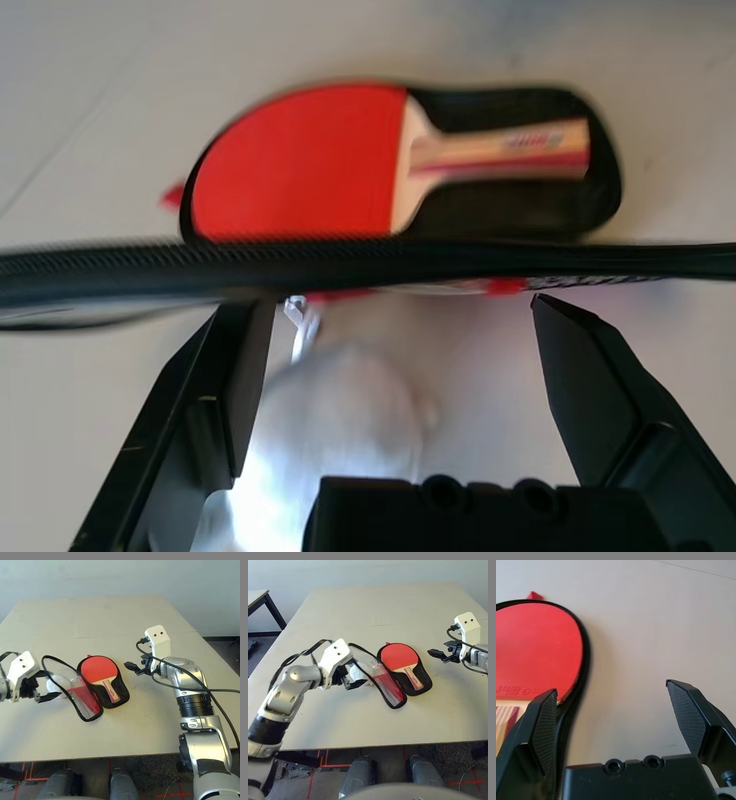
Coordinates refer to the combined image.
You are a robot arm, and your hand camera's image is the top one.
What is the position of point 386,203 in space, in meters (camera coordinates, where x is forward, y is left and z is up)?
(0.275, -0.011, 0.046)

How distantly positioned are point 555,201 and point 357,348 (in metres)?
0.14

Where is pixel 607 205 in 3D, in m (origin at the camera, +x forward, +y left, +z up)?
(0.243, -0.129, 0.039)

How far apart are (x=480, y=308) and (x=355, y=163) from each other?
123 mm

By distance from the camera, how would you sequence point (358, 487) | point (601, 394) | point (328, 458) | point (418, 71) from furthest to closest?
point (418, 71) > point (328, 458) > point (601, 394) > point (358, 487)

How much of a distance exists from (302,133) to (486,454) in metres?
0.23

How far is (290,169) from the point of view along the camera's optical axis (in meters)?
0.30

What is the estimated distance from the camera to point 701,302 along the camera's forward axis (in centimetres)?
22.7

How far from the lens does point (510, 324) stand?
24.2 centimetres

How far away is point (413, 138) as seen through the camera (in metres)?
0.29

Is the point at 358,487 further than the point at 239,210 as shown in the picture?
No

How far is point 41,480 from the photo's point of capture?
0.26 meters

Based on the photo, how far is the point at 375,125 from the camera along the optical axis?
0.999ft

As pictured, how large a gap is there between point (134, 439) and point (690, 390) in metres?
0.24

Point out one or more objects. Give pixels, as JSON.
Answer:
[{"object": "whitish pouch", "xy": [332, 426]}]

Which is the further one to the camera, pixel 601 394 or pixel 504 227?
pixel 504 227

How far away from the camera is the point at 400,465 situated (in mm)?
224

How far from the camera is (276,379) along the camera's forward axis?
25.7 centimetres
